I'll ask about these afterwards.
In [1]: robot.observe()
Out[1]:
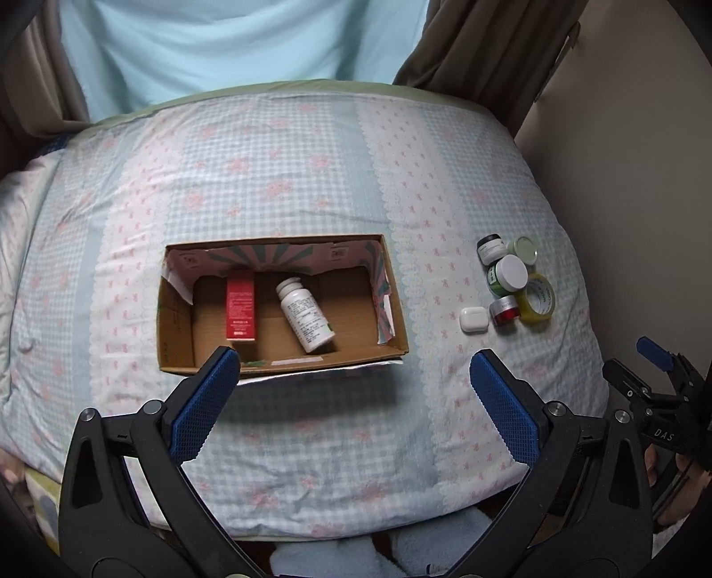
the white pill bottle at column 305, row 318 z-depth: 371mm
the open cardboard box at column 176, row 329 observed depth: 319mm
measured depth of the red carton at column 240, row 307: 364mm
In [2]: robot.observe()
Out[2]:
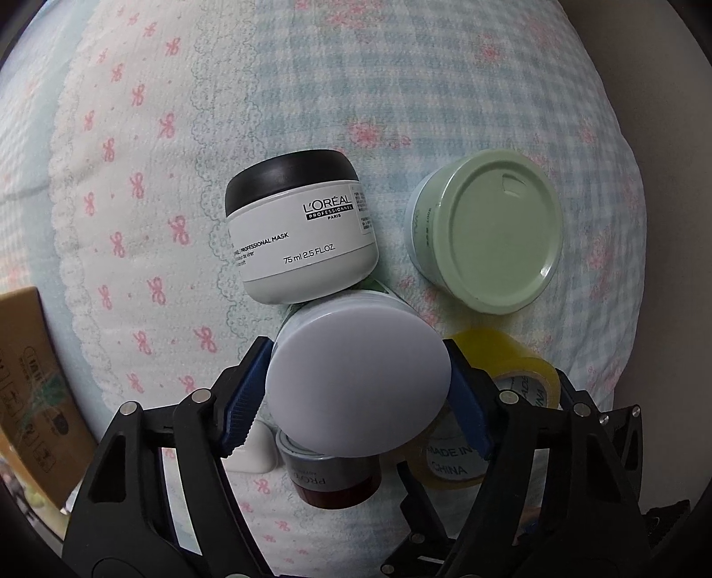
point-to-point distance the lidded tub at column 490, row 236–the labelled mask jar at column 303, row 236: 69mm
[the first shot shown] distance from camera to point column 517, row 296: 460mm
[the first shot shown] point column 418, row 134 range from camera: 613mm
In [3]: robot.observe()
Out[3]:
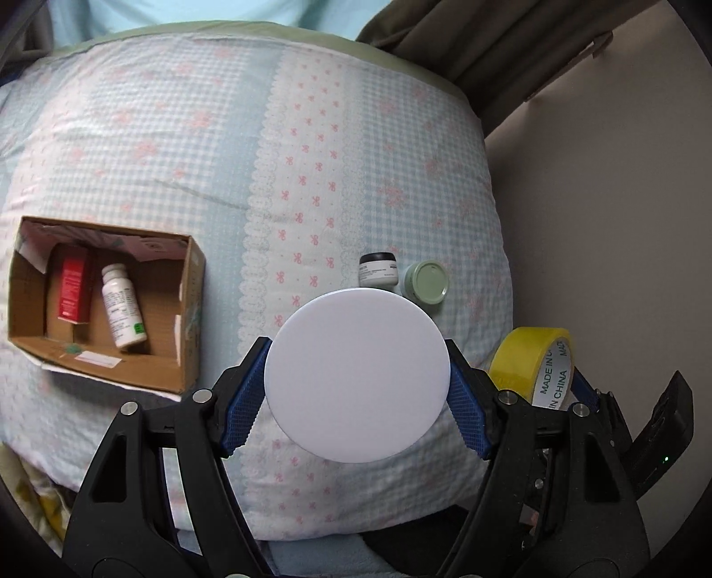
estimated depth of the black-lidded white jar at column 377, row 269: 378mm
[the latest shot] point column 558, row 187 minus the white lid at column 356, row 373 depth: 452mm
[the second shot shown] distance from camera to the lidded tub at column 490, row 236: 96mm
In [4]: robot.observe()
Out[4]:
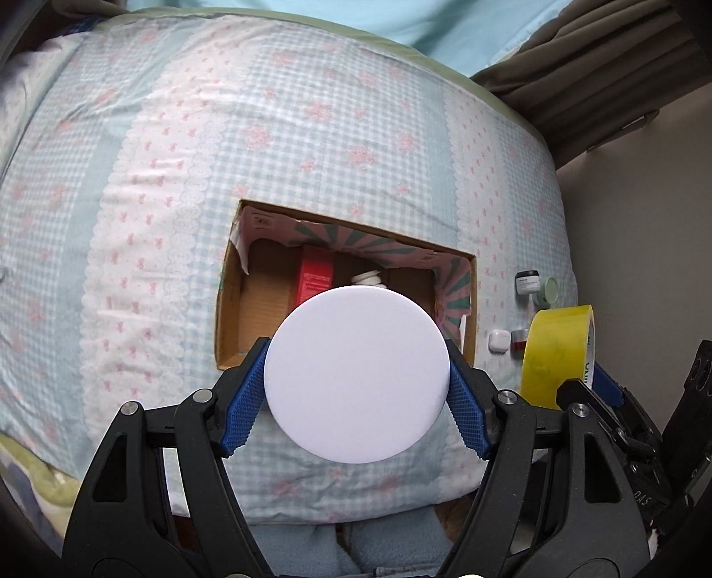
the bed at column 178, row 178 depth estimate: 318mm
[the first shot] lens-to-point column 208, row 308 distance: 388mm
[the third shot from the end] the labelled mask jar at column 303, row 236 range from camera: 81mm
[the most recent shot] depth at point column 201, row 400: 67mm
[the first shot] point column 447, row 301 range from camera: 466mm
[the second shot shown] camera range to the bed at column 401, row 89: 118mm
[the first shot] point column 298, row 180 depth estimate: 504mm
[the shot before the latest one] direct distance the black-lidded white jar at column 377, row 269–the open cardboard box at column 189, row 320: 250mm
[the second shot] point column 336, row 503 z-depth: 105mm
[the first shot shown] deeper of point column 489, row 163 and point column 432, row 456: point column 489, row 163
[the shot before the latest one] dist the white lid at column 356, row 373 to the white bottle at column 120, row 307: 335mm
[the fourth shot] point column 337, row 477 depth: 331mm
